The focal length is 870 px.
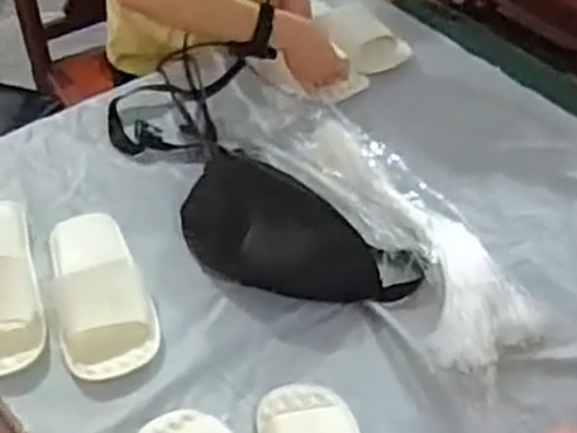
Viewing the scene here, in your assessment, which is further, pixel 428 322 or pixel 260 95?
pixel 260 95

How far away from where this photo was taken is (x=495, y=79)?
1169 mm

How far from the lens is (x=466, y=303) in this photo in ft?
3.024

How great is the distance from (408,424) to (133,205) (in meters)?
0.413

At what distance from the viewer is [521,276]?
0.954m

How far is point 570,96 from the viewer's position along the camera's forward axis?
3.932ft

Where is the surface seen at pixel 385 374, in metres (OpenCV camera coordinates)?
(0.099, 0.160, 0.878)

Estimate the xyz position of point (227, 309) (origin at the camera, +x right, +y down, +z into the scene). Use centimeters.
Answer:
(-6.6, 10.0, 93.5)

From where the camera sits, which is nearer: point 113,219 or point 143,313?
point 143,313

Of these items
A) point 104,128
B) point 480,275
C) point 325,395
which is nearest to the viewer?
point 325,395

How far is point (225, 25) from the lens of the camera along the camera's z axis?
3.626ft

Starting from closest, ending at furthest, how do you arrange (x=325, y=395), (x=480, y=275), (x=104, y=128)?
(x=325, y=395) → (x=480, y=275) → (x=104, y=128)

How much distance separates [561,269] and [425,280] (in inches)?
7.07

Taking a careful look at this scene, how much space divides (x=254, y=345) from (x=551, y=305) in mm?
323

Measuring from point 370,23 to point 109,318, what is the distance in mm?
621

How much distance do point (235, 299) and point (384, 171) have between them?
9.51 inches

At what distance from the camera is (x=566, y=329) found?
92.3 cm

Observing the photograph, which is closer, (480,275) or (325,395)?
(325,395)

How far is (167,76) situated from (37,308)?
1.363 feet

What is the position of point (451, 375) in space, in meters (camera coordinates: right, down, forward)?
(0.162, 0.158, 0.859)

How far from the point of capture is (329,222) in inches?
38.16

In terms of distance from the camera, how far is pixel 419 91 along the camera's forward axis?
3.846ft

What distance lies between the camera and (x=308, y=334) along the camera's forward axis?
0.920 m
